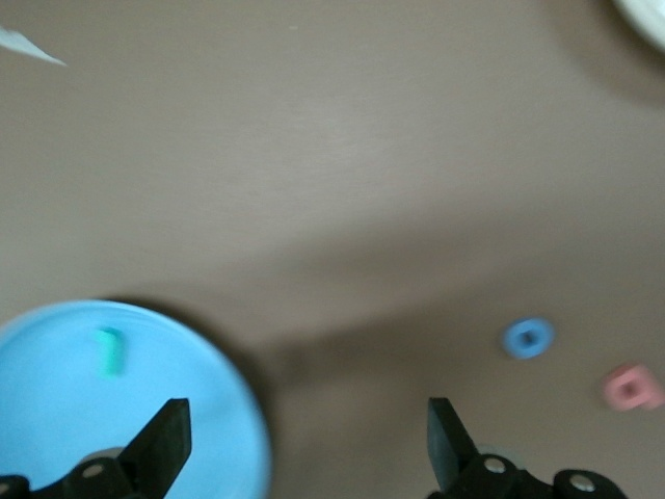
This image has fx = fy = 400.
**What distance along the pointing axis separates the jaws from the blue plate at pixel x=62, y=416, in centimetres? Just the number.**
10.0

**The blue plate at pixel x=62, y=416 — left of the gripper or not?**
yes

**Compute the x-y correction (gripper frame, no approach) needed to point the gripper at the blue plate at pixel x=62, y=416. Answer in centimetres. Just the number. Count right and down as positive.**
-17.4, 5.6

